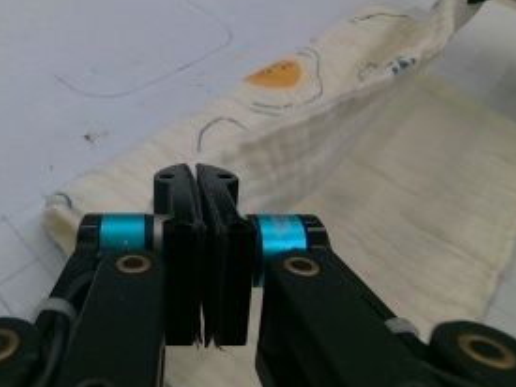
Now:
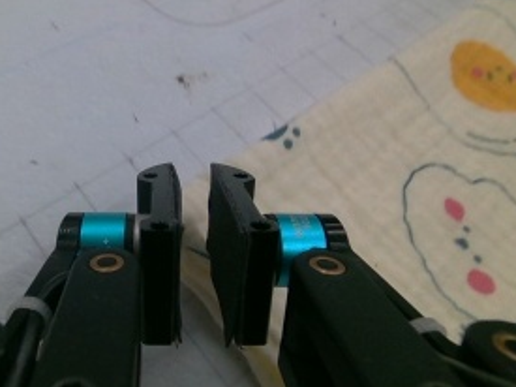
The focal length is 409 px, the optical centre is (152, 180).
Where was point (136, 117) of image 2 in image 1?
[51, 166]
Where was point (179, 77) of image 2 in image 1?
[85, 136]
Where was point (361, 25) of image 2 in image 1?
[228, 91]
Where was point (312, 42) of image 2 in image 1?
[190, 105]
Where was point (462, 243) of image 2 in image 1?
hidden
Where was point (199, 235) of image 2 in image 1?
hidden
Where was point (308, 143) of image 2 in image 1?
hidden
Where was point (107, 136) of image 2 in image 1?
[29, 180]
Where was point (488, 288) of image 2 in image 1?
hidden
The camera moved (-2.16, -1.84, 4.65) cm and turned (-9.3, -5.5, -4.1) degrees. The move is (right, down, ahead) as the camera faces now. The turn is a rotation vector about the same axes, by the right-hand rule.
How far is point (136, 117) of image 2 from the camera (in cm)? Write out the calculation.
Same point in image 1: (51, 166)
Lens distortion: small
Corrected for the turn = (51, 166) rotated by (9.3, 5.5, 4.1) degrees = (94, 94)
Shift in x = 94 - 136 = -42 px
Pixels from centre = 94 - 152 = -58 px
Depth = (focal length * move right - pixels from centre * move ahead) / shift = (409 * (-2.16) - (-58) * 4.65) / (-42) = (-883.44 - (-269.7)) / (-42) = -613.74 / (-42) = 14.6 cm
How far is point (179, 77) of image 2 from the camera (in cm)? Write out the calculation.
Same point in image 1: (85, 136)
Lens distortion: small
Corrected for the turn = (85, 136) rotated by (9.3, 5.5, 4.1) degrees = (129, 64)
Shift in x = 129 - 179 = -50 px
Pixels from centre = 129 - 152 = -23 px
Depth = (focal length * move right - pixels from centre * move ahead) / shift = (409 * (-2.16) - (-23) * 4.65) / (-50) = (-883.44 - (-106.95)) / (-50) = -776.49 / (-50) = 15.5 cm
